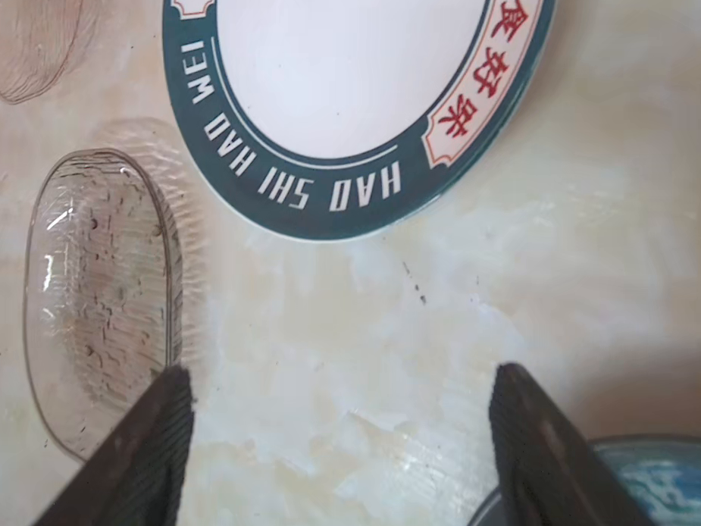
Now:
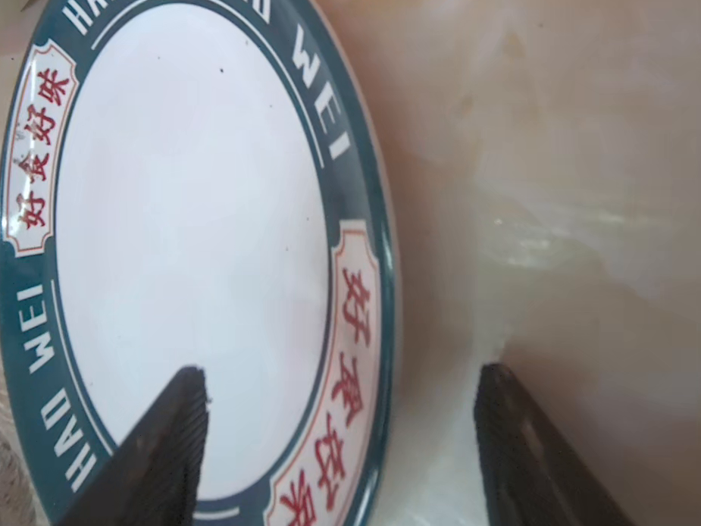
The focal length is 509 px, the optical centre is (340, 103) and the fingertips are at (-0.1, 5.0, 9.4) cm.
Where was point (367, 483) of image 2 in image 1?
[527, 68]
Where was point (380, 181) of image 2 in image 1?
out of view
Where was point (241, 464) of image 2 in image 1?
[399, 118]
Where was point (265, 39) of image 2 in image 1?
out of view
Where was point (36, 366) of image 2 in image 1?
[198, 99]
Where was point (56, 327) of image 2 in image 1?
[215, 71]
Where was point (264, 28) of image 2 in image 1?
out of view
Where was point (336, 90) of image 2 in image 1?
out of view
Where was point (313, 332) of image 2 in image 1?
[474, 1]
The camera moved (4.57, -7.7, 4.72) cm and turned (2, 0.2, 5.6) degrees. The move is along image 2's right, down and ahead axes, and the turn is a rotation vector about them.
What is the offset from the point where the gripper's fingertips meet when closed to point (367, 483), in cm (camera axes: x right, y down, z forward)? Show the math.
Same point in image 1: (527, 68)
Lens distortion: small
Without the rotation = (527, 68) rotated by (-2, -0.2, -5.6) degrees = (521, 68)
Parallax in y = 68 - 483 = -415 px
Pixels from centre = 68 - 103 = -35 px
Depth = (focal length × move down - pixels from centre × move ahead) / parallax = (509 × (-7.7) - (-35) × 4.72) / (-415) = (-3919.3 - (-165.2)) / (-415) = -3754.1 / (-415) = 9.0 cm
Right of the camera ≈ 0.5 cm
Down from the camera ≈ 6.4 cm
From the fingertips = (right, down, depth) - fingertips = (0.5, 6.4, 9.0) - (-0.1, 5.0, 9.4) = (0.6, 1.4, -0.4) cm
Between the fingers? yes
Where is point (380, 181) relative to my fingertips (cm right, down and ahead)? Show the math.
Same point in image 1: out of view, so can't triangulate
Depth by eye ≈ 9.5 cm
Right of the camera = (x - centre x) × depth / focal length = (380 - 340) × 9.5 / 509 = 0.7 cm
Down from the camera = (y - centre y) × depth / focal length = (181 - 103) × 9.5 / 509 = 1.5 cm
From the fingertips = (right, down, depth) - fingertips = (0.7, 1.5, 9.5) - (-0.1, 5.0, 9.4) = (0.8, -3.5, 0.1) cm
Between the fingers? no
